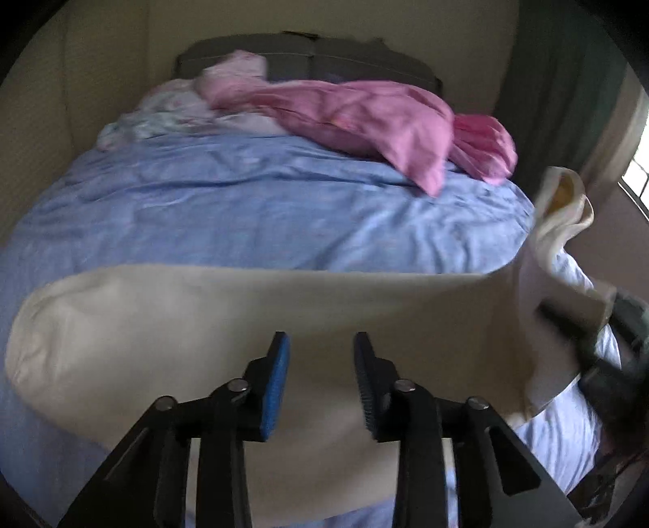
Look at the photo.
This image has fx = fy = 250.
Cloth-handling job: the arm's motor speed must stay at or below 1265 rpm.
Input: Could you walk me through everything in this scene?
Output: A bed covered with a rumpled blue sheet stands against a dark headboard, with pink fabric bunched up near the top. A long cream-coloured piece of cloth is stretched across the front, with black gripper jaws in the foreground and another dark mechanical gripper at the right. A dark curtain hangs beside a window on the right.
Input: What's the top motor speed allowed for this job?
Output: The motor speed may go up to 1265 rpm.
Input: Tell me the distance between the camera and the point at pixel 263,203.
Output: 357 mm.
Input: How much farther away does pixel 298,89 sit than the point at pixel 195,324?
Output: 264 mm.
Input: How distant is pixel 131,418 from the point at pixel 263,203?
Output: 328 mm.
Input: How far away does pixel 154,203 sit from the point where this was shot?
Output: 329 mm.
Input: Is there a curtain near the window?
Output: Yes, a dark curtain hangs beside the window.
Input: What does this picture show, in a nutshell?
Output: It shows robot grippers at a bed with a blue sheet, with a long cream cloth held out in front of it.
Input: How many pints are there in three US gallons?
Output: 24 pints
